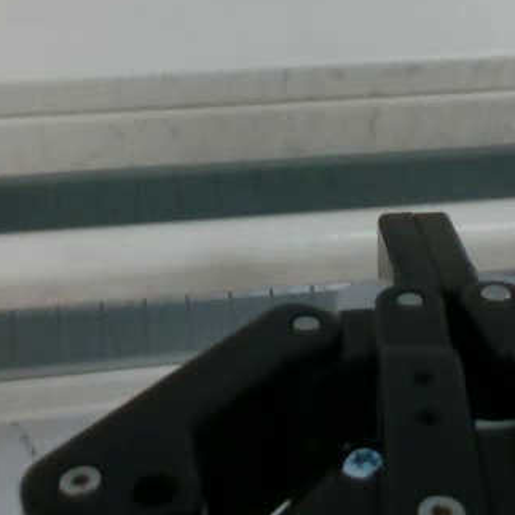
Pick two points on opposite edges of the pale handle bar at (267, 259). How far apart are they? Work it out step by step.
Real span ≈ 2.0 cm
Edge pixels: (264, 217), (269, 286)
Span in the image = sqrt((269 - 264)^2 + (286 - 217)^2) = 69 px
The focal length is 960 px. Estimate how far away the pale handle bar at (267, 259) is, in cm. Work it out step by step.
Distance from the camera = focal length * real span / span in the image = 960 * 2.0 / 69 = 27.8 cm
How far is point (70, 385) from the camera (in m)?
0.474
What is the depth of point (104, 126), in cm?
27.9
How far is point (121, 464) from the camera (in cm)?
11.1
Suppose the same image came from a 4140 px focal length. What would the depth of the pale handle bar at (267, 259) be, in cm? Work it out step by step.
Distance from the camera = focal length * real span / span in the image = 4140 * 2.0 / 69 = 120.0 cm
